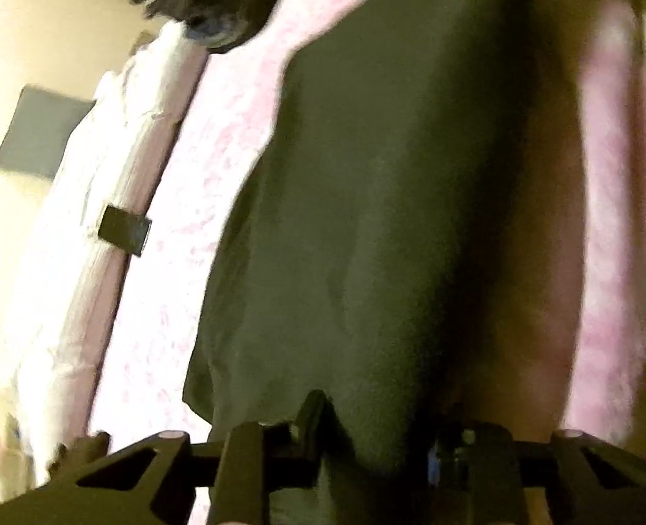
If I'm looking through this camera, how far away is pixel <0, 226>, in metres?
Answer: 1.743 m
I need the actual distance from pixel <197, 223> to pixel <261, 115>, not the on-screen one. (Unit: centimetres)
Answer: 16.2 cm
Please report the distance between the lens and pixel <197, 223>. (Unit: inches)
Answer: 22.5 in
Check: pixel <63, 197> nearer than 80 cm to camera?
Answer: No
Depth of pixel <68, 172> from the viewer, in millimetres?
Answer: 1533 mm
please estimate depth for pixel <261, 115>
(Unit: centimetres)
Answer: 50.4 cm
